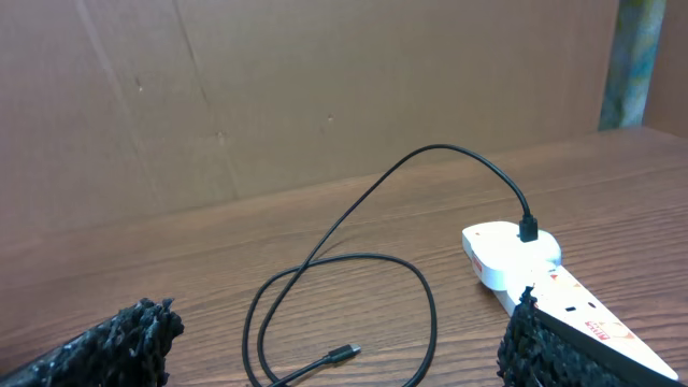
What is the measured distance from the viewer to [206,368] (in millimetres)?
314

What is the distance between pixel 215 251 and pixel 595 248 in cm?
46.4

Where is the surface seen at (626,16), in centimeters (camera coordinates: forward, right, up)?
(54.8, 45.3, 27.8)

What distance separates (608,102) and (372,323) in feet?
1.937

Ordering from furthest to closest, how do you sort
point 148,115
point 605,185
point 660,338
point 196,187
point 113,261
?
1. point 196,187
2. point 148,115
3. point 113,261
4. point 605,185
5. point 660,338

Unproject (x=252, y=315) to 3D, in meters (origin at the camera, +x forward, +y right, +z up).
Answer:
(0.364, -0.093, -0.129)

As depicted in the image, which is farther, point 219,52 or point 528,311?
point 219,52

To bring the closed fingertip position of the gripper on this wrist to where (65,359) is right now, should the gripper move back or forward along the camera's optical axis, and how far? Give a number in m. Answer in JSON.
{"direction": "back", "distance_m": 0.033}

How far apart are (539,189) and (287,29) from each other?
0.438 metres

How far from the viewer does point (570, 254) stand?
0.358 meters

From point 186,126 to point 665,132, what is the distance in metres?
0.799

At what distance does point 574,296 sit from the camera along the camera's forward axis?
0.915 ft

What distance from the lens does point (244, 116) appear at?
1.929 feet

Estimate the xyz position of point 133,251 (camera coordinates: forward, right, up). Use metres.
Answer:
(0.541, -0.323, -0.092)

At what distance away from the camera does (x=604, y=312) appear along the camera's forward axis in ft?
0.859

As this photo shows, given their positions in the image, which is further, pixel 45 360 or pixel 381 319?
pixel 381 319

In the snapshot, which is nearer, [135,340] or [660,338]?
[135,340]

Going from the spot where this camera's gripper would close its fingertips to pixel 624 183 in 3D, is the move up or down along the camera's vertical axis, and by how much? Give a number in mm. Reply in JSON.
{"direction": "up", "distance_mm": 46}

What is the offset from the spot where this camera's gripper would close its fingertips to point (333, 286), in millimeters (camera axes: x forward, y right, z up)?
(289, -7, -69)

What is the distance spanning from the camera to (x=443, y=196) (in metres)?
0.516

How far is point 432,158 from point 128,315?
1.956ft

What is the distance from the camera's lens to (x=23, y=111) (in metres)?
0.568

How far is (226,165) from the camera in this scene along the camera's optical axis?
0.622 m

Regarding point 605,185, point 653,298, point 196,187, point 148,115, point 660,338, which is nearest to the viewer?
point 660,338

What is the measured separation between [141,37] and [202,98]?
12.2 centimetres

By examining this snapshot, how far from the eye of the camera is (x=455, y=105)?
1.952 feet

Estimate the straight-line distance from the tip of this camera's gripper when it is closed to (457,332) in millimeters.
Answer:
245
